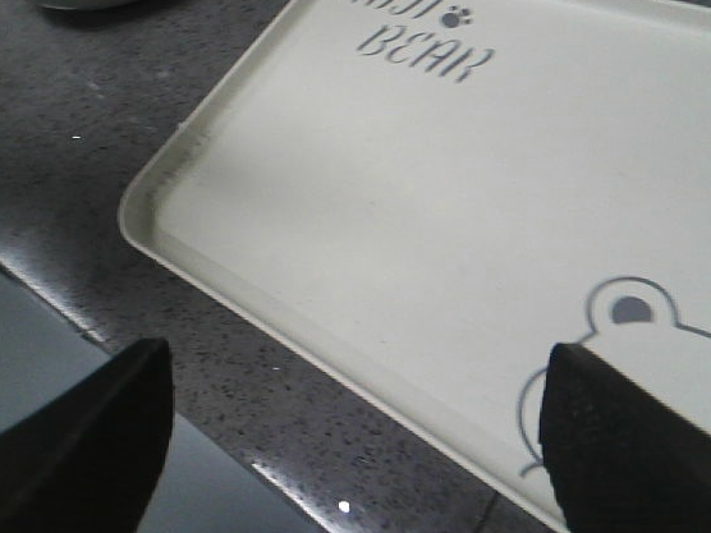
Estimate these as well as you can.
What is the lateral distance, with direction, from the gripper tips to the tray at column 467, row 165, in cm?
5.9 right
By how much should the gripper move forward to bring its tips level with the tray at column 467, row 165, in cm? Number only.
22.0
